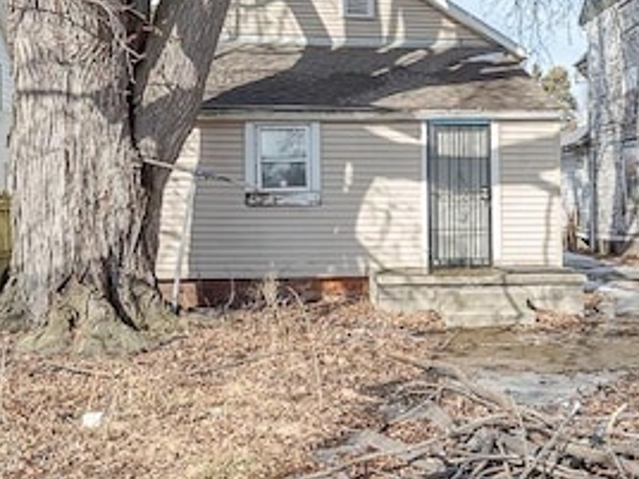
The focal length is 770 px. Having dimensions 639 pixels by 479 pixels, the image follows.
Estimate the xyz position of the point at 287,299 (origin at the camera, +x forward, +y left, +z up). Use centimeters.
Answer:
(1135, 41, -85)

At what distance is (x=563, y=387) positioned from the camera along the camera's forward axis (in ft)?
20.4

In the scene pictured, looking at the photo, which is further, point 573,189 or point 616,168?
point 573,189

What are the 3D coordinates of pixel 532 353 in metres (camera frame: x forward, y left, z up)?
(7.89, -2.26, -1.21)

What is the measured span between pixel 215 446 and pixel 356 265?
7757 mm

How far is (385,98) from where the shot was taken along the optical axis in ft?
39.6

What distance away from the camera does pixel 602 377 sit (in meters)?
6.55

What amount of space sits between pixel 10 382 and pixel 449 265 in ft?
24.8

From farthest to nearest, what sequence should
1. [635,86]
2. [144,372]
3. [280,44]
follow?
[635,86]
[280,44]
[144,372]

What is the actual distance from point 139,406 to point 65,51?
11.5ft

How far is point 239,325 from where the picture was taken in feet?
27.3

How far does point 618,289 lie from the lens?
43.8 feet

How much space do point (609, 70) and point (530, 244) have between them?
12177 millimetres

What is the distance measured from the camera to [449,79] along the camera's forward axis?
12647mm

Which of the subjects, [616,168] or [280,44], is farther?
[616,168]

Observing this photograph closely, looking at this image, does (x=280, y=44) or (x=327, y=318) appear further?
(x=280, y=44)

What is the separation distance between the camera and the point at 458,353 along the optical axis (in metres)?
7.94

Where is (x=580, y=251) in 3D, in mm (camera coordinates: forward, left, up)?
(23865, -8467, -393)

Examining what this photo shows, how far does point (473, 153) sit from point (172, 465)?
8.73m

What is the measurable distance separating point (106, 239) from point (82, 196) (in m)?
0.44

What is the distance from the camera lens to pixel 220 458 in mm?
4443

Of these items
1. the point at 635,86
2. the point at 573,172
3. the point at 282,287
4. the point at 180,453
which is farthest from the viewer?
the point at 573,172

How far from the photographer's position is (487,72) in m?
12.9
